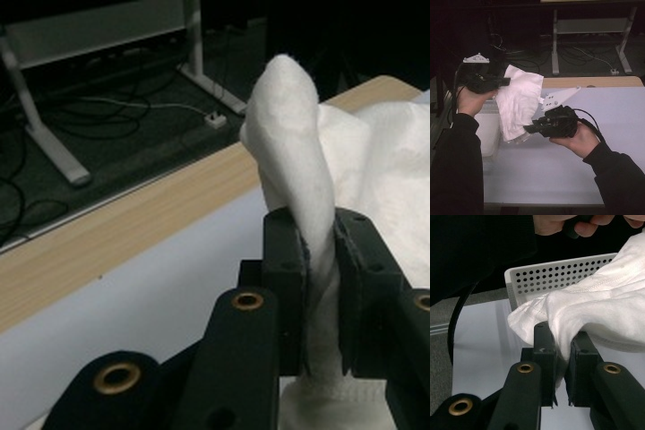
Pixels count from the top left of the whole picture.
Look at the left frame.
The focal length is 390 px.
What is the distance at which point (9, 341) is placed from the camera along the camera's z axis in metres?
0.329

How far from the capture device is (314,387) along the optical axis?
92 millimetres

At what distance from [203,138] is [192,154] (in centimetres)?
10.9

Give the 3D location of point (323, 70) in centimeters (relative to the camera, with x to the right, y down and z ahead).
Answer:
(45.8, -61.1, 159.1)

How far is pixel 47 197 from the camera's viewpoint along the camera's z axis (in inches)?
55.07

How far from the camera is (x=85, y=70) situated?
76.26 inches

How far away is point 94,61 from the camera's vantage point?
1978 mm

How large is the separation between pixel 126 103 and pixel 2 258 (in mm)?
1465

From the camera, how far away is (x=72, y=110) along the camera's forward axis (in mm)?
1728

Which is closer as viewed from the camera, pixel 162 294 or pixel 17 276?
pixel 162 294

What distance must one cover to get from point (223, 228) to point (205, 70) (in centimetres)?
172.8

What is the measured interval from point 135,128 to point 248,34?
40.84 inches

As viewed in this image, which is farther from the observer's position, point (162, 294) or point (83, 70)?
point (83, 70)

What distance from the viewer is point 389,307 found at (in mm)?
68

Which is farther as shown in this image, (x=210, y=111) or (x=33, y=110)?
(x=210, y=111)

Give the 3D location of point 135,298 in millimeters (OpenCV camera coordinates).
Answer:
(-67, 72, 351)

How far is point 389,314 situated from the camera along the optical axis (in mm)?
68
